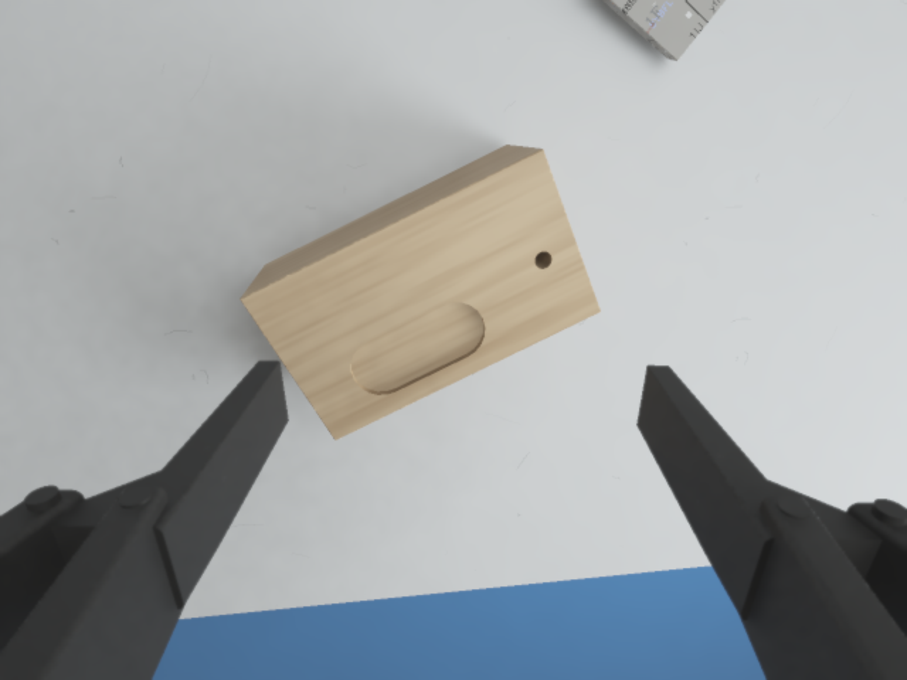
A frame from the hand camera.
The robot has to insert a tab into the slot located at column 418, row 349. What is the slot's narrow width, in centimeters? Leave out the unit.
3.0

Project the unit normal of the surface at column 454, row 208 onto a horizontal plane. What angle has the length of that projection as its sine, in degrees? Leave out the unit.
0

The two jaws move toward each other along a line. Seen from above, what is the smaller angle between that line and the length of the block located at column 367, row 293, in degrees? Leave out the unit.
25

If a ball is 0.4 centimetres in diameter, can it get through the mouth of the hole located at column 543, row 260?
yes

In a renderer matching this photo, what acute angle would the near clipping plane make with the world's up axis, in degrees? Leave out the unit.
66

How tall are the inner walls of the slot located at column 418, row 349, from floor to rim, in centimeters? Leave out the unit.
0.4

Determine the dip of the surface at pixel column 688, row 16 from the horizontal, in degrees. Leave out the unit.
13

